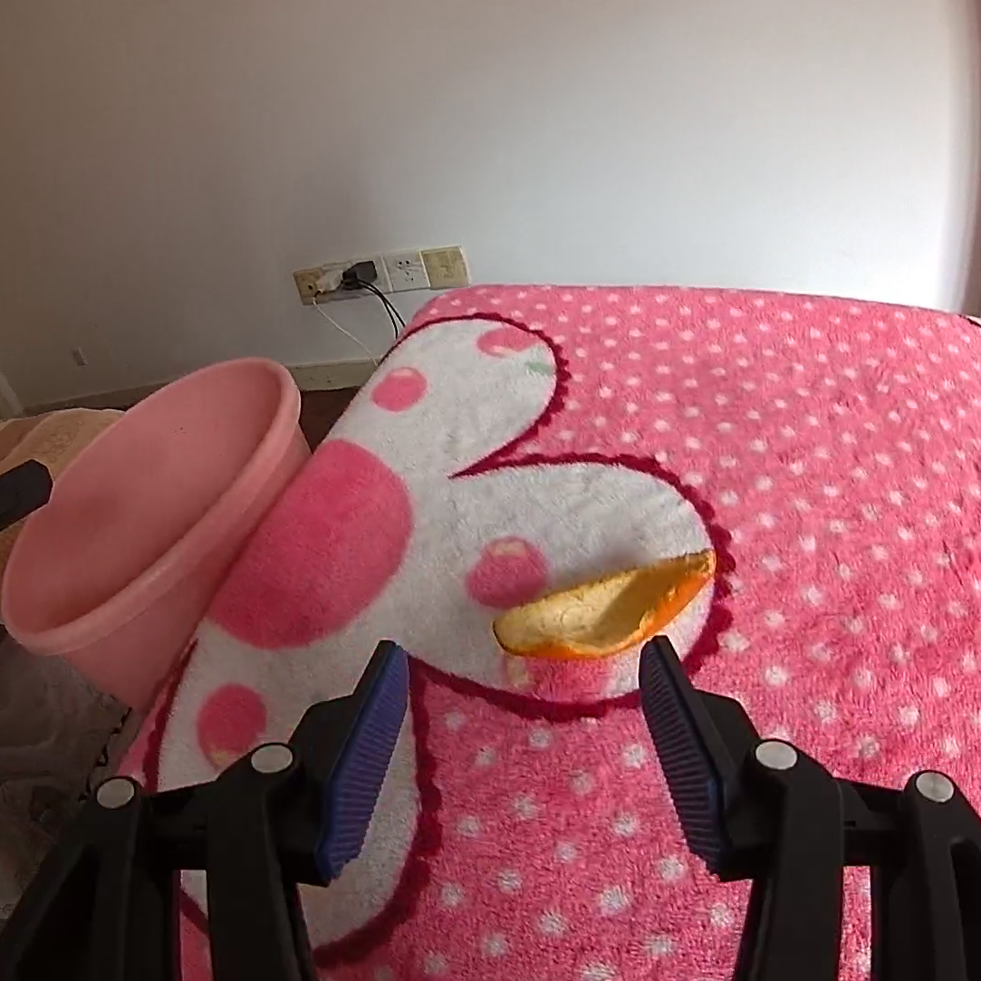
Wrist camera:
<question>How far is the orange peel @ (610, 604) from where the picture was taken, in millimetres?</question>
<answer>169mm.</answer>
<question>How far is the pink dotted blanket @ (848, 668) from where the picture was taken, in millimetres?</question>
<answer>145mm.</answer>
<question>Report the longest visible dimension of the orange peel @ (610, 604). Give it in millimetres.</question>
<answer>66mm.</answer>
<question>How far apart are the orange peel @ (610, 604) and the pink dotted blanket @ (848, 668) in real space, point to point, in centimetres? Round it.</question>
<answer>8cm.</answer>
